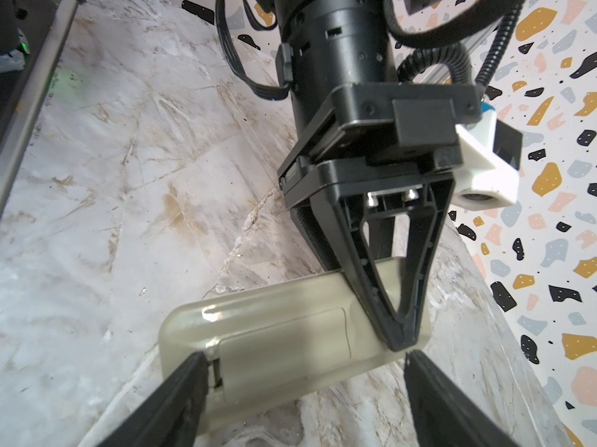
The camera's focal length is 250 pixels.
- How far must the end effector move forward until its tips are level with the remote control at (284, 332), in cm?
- About 1.2 centimetres.
